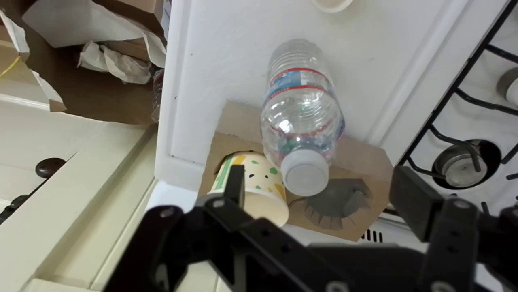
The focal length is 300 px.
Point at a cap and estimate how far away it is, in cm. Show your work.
Pixel: (304, 167)
Edges: (304, 149), (304, 196)
Size in pixels = 196 − 149 = 47 px
True size ≈ 2.8 cm
Depth = focal length × true size / size in pixels = 300 × 2.8 / 47 = 17.9 cm
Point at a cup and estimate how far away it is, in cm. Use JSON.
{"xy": [265, 193], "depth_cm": 28.3}
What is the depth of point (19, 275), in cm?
37.0
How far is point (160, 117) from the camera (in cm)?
39.0
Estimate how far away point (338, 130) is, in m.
0.206
